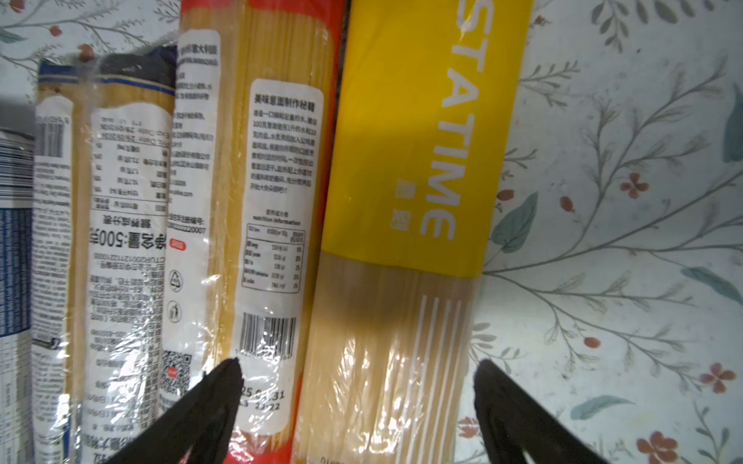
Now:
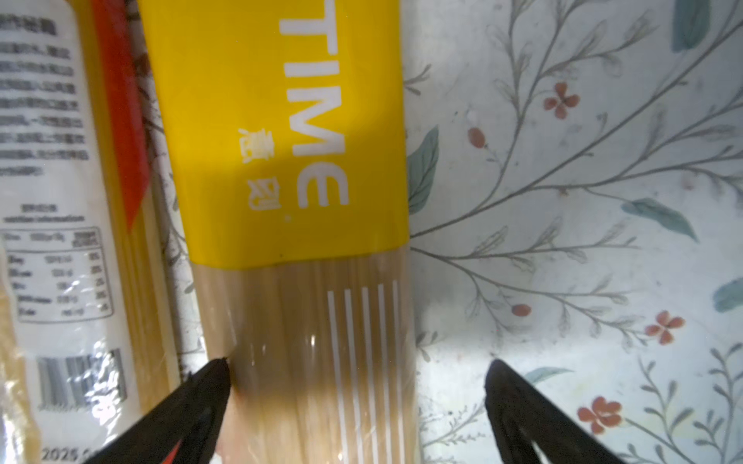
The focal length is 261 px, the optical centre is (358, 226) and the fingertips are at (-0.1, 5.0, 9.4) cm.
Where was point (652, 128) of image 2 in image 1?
[707, 215]
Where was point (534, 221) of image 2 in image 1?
[607, 272]
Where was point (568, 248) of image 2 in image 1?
[635, 297]
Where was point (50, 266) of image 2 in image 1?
[274, 251]
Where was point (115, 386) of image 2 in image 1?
[288, 344]
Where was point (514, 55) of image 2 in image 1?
[600, 150]
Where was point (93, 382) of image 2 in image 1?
[276, 338]
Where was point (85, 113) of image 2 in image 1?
[315, 157]
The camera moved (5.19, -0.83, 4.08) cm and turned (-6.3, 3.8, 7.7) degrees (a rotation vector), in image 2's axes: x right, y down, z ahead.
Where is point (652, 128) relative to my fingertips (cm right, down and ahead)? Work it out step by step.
Match in image 1: (707, 215)
Lens distortion: small, but non-square pixels can throw off triangulation
Depth ≈ 9.9 cm
Right of the camera ≈ 11.2 cm
Down from the camera ≈ -3.5 cm
Offset = (right, down, depth) - fingertips = (11.2, -3.5, 9.9) - (-0.1, 5.0, 9.4) = (11.3, -8.5, 0.5) cm
Between the fingers? no
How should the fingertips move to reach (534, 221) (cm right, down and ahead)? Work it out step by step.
Match in image 1: (607, 272)
Lens distortion: small
Corrected for the turn = (607, 272) rotated by (6.3, -3.8, -7.7) degrees = (576, 211)
Parallax in x = 576 - 534 = 42 px
Pixels from centre = 576 - 358 = 218 px
Depth = (focal length × move right - pixels from centre × move ahead) / parallax = (261 × 5.19 - 218 × 4.08) / 42 = (1354.59 - 889.44) / 42 = 465.15 / 42 = 11.1 cm
Right of the camera = (x - centre x) × depth / focal length = (534 - 358) × 11.1 / 261 = 7.5 cm
Down from the camera = (y - centre y) × depth / focal length = (221 - 226) × 11.1 / 261 = -0.2 cm
Offset = (right, down, depth) - fingertips = (7.5, -0.2, 11.1) - (-0.1, 5.0, 9.4) = (7.6, -5.2, 1.7) cm
Between the fingers? no
